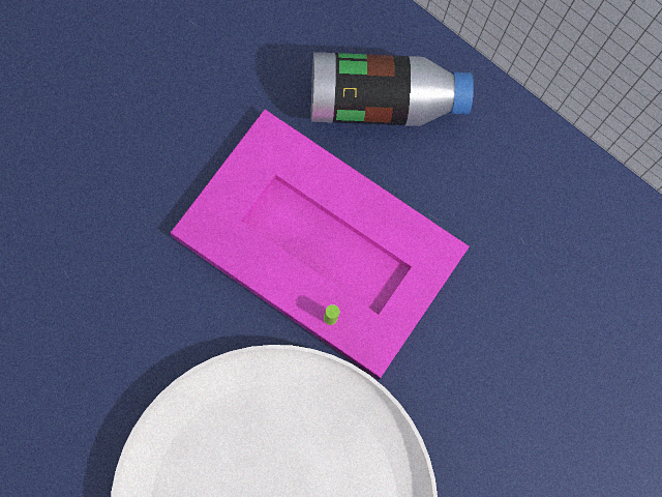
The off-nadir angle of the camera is 15°.
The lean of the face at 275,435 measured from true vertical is 90°.
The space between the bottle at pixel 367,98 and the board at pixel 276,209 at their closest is 1 centimetre.
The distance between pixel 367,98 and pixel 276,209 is 10 centimetres.
